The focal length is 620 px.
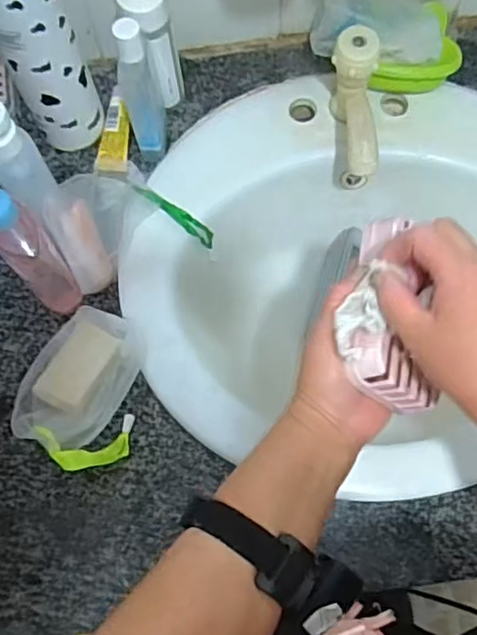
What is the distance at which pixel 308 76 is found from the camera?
28.01 inches

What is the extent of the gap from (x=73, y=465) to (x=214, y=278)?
244mm

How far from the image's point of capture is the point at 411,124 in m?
0.685

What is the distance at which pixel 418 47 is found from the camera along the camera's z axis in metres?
0.657

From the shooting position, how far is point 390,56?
0.662m

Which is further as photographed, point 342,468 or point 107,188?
point 107,188

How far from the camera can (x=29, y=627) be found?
51.1cm

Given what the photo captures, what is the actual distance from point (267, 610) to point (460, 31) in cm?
66.7

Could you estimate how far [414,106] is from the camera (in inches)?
27.26

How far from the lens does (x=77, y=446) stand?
0.549 metres

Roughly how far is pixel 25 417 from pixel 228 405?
0.588 ft

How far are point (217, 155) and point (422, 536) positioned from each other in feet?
1.430

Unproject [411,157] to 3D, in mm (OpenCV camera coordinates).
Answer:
(184, -170, 674)

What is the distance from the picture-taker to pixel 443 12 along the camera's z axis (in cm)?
67.8

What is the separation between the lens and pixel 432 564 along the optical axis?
0.520m

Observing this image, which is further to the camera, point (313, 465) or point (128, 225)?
point (128, 225)

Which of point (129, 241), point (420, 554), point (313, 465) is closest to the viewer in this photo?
point (313, 465)

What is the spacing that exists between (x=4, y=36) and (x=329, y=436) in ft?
1.408

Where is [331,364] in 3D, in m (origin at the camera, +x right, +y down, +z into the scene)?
(0.060, 0.030, 0.397)

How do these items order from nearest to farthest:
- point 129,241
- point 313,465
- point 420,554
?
point 313,465 < point 420,554 < point 129,241

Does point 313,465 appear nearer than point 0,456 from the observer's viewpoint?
Yes

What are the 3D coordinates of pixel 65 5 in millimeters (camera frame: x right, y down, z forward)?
(-169, -306, 657)

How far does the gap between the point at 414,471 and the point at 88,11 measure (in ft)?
1.852
